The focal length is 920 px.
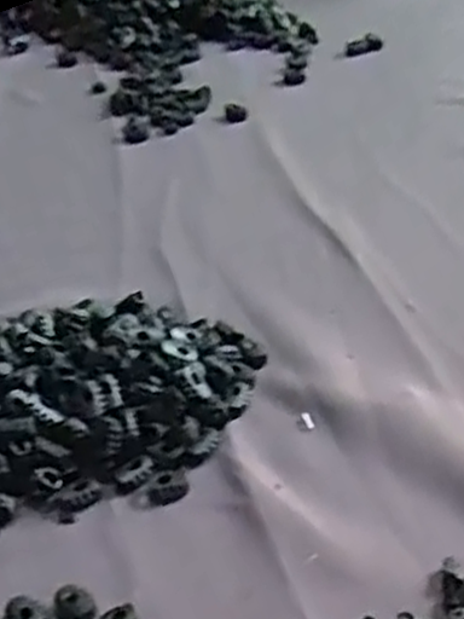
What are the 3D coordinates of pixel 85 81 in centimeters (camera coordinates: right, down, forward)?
(-14.4, -22.3, 97.0)

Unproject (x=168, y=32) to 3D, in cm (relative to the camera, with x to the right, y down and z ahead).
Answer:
(-6.4, -28.7, 102.0)

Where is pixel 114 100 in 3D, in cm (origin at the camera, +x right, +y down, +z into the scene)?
(-10.9, -19.4, 91.5)

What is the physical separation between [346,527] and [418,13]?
0.711 m

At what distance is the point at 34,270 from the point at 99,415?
0.703 ft

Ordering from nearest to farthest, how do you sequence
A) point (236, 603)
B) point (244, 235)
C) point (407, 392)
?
1. point (236, 603)
2. point (407, 392)
3. point (244, 235)

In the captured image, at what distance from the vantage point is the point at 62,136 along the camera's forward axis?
884 mm

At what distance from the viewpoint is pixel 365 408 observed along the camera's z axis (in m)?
0.528

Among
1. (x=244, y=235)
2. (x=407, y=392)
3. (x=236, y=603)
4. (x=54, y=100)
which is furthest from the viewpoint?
(x=54, y=100)

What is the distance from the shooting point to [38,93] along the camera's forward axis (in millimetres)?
962

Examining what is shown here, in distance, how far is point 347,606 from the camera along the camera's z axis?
42.1 centimetres

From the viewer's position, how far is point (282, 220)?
2.332 feet

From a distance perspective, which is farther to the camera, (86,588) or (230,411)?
(230,411)

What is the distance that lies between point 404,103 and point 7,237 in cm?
36.1

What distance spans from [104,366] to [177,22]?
0.588m

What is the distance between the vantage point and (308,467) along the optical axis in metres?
0.498

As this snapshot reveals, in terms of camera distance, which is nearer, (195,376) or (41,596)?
(41,596)

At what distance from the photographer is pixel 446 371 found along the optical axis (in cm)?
54.5

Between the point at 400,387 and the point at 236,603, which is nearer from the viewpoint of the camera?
the point at 236,603

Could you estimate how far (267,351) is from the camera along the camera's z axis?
58.7 cm

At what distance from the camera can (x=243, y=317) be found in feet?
2.019

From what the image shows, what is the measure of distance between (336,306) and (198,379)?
0.410ft

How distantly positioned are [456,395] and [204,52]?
1.894 ft
